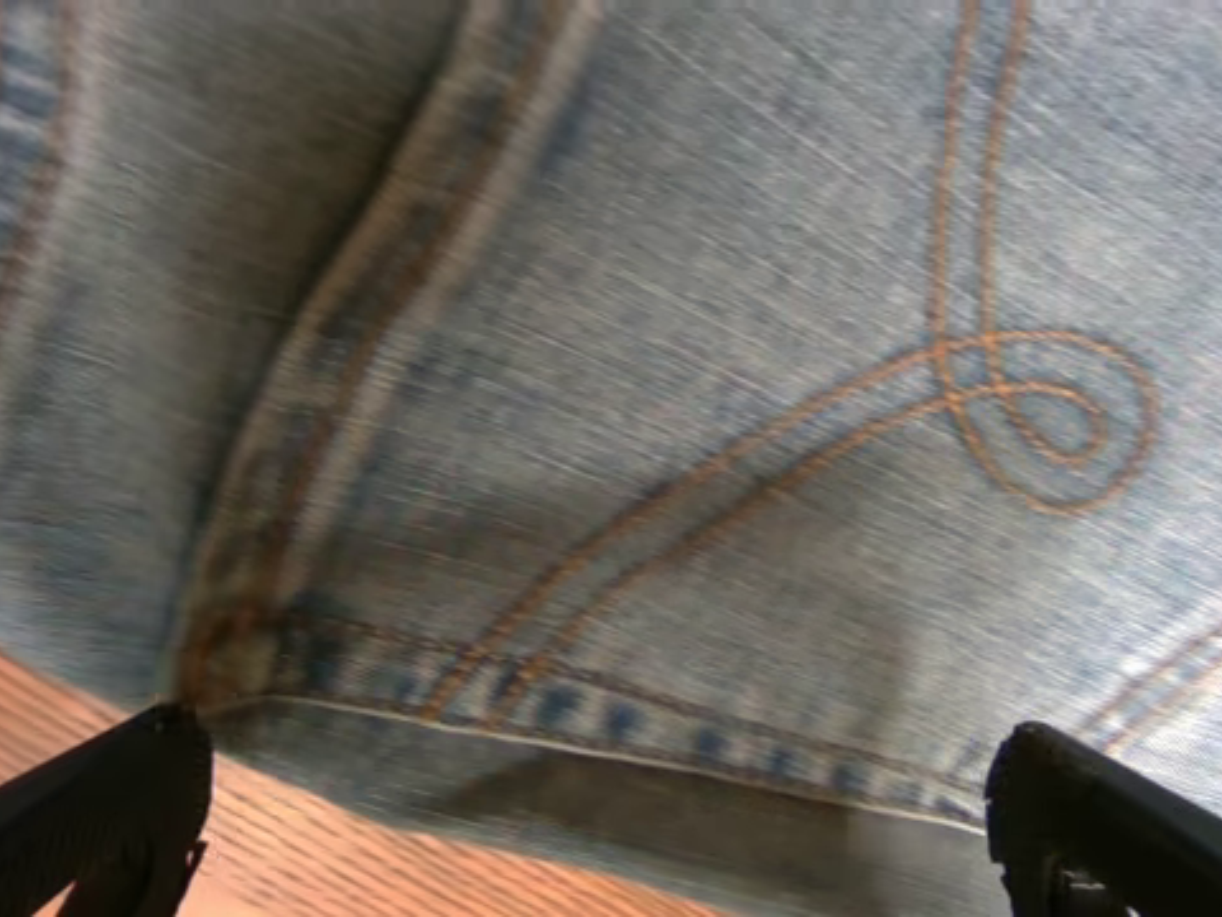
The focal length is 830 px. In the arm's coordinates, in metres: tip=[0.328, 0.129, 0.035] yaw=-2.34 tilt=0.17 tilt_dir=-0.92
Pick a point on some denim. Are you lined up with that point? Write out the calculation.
Denim: pixel (645, 406)
Spot straight below the gripper: (593, 606)
Error right in the image ≈ 0.008 m
Error up in the image ≈ 0.032 m
Image right, in the arm's axes = (cos(yaw), sin(yaw)) = (cos(-2.34), sin(-2.34)) = (-0.696, -0.718)
Image up, in the arm's axes = (-sin(yaw), cos(yaw)) = (0.718, -0.696)
Move = error right × image right + error up × image up = 0.008 × (-0.696, -0.718) + 0.032 × (0.718, -0.696) = (0.017, -0.028) m
Goal = tip + move = (0.328, 0.129) + (0.017, -0.028) = (0.345, 0.101) m
Distance to move = √(0.017² + (-0.028)²) = 0.033 m
Lined up (within 0.02 m)? 0.033 ≥ 0.02, so no
